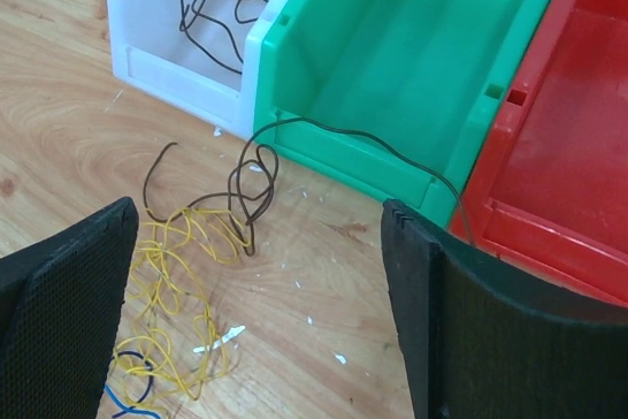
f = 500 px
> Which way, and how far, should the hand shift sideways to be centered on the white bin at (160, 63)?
left by 7.2 centimeters
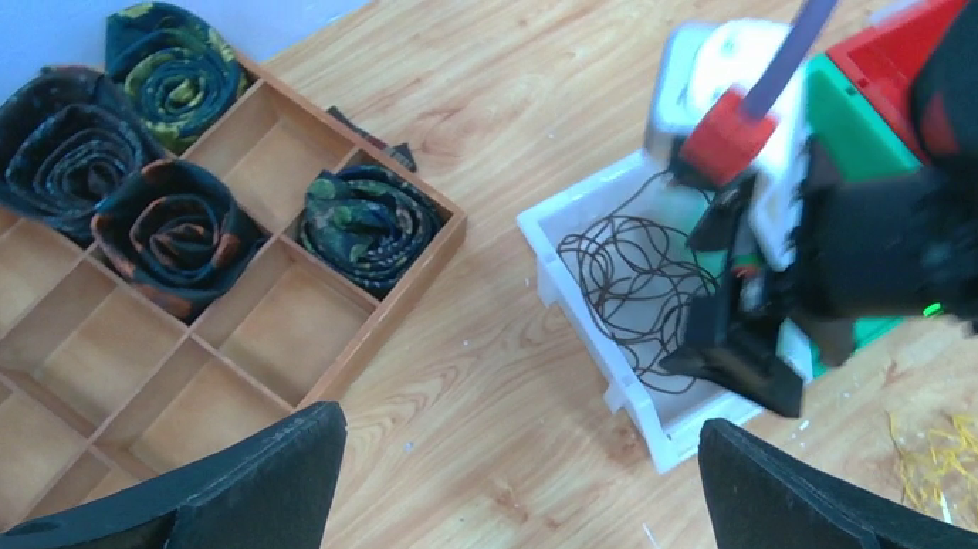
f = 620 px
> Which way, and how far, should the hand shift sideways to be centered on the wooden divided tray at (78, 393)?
left by 29.5 centimeters
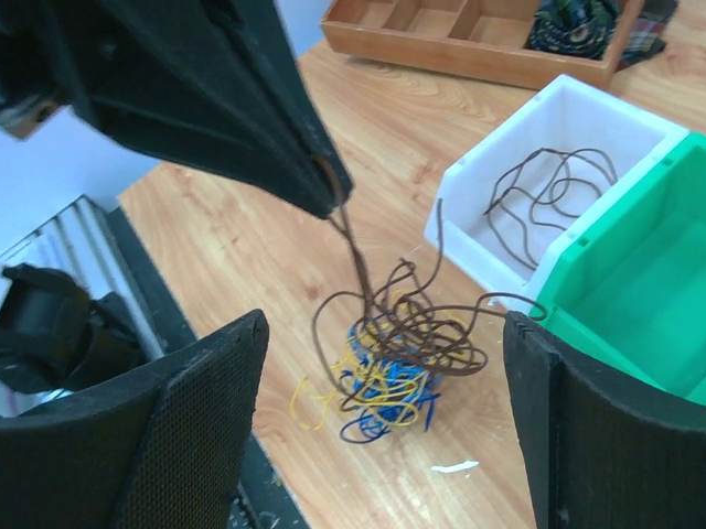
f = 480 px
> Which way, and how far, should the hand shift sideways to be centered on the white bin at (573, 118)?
right by 15.4 centimeters
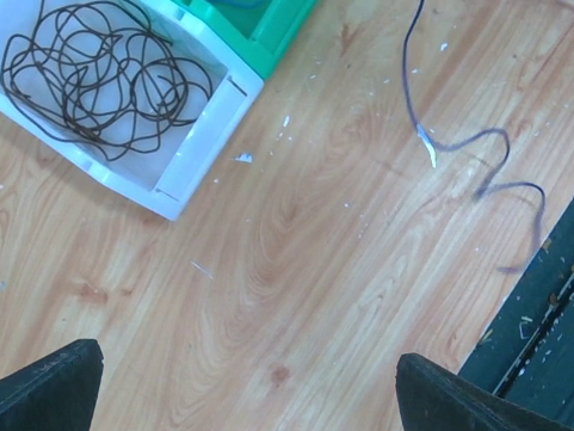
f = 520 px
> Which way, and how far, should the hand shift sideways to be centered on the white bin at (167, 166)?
left by 6.1 centimeters
